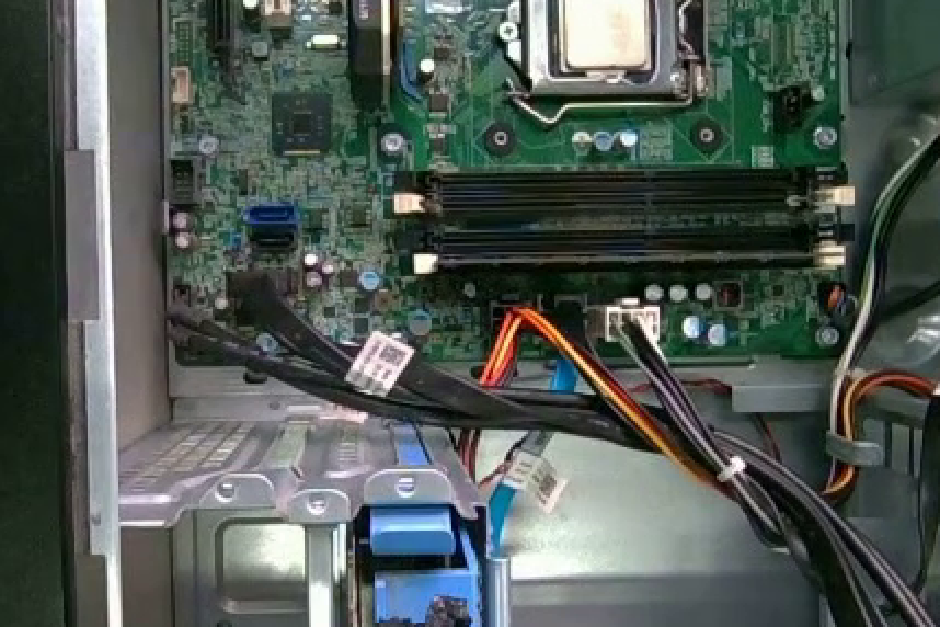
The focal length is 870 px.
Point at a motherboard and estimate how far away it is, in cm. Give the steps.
Position in the image: (502, 44)
Endpoints: (167, 72), (837, 67)
Apparent size = √((837 − 167)² + (72 − 67)²) = 670 px
Actual size ≈ 24.4 cm
Distance from the camera = focal length × actual size ÷ apparent size = 870 × 24.4 ÷ 670 = 31.7 cm
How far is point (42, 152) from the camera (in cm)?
15.6
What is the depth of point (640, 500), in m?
0.335
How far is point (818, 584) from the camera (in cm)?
24.5
